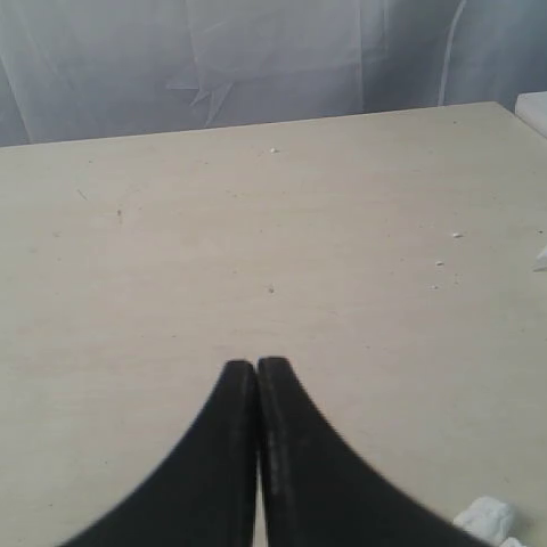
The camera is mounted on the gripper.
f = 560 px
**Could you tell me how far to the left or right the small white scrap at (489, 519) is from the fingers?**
right: 10.6 cm

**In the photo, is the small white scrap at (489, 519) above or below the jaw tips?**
below

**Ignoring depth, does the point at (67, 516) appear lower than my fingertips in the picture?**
yes

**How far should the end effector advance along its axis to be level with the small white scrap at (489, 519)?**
9.4 cm

